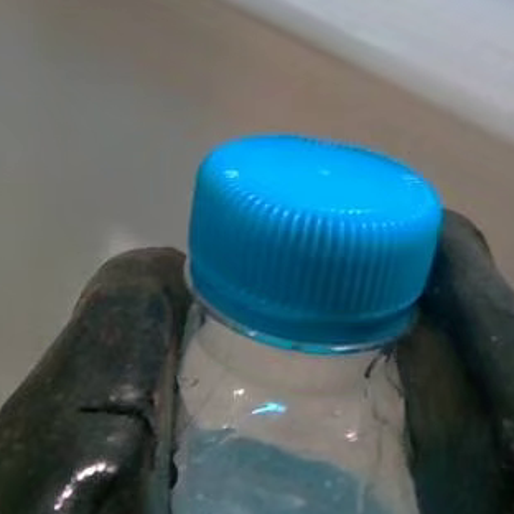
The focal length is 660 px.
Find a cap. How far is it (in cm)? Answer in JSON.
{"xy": [317, 236], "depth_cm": 6.8}
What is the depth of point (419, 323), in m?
0.079
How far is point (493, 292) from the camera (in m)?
0.074
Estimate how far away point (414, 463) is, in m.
0.082
